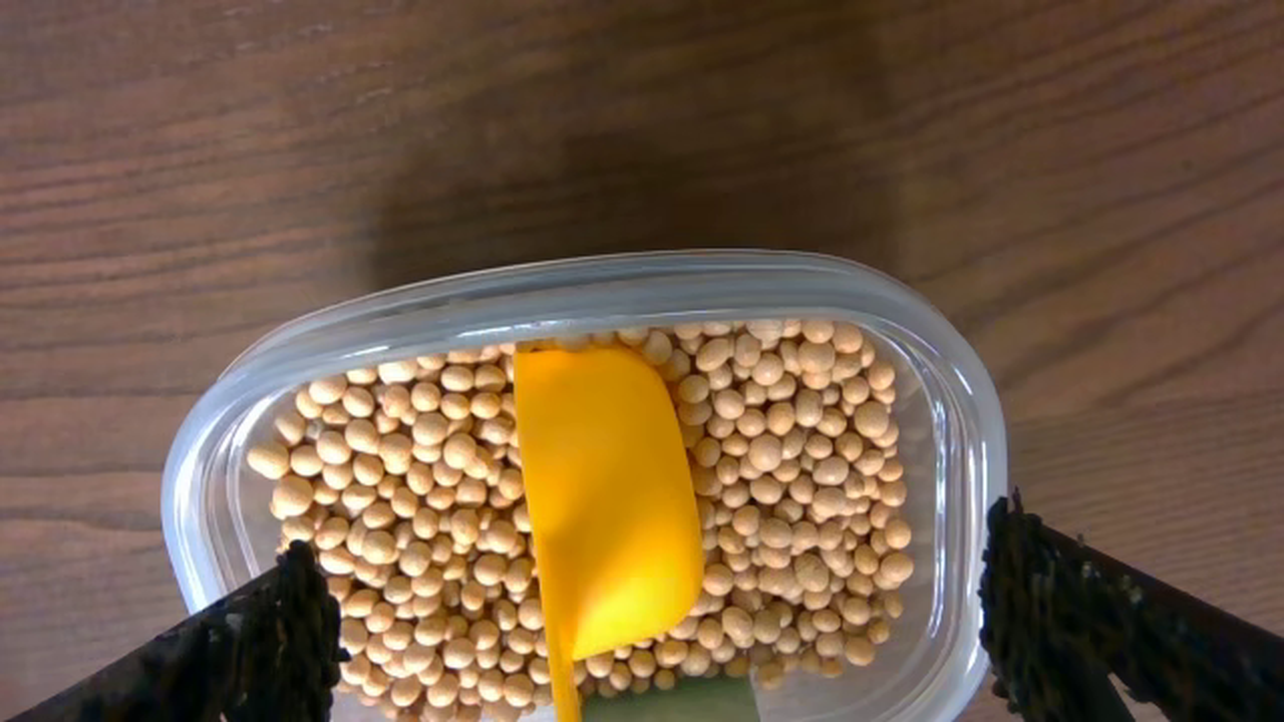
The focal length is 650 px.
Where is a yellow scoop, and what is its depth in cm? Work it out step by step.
Position in the image: (604, 458)
Endpoints: (532, 538), (697, 516)
Span in pixels = √((697 − 532)² + (538 − 516)²) = 166 px
True span ≈ 3.3 cm
Depth = focal length × true span / span in pixels = 650 × 3.3 / 166 = 12.9 cm
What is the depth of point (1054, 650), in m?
0.073
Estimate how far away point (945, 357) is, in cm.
11.8
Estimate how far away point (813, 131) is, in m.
0.173
